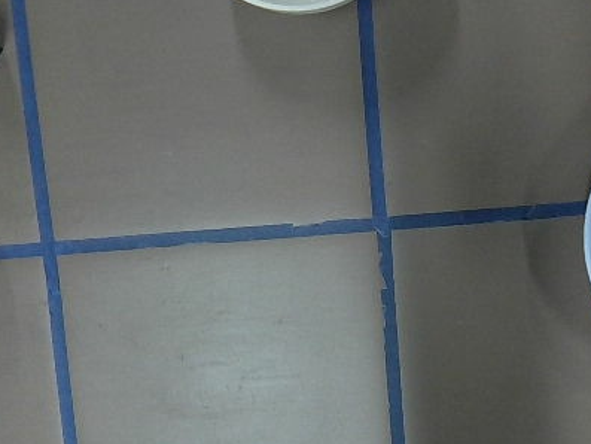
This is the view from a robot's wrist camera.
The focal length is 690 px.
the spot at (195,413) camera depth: 50.4 centimetres
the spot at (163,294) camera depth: 50.5 centimetres
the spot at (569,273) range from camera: 47.5 centimetres
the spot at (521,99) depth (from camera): 47.5 centimetres
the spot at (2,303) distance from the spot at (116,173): 12.8 centimetres
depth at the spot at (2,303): 51.7 centimetres
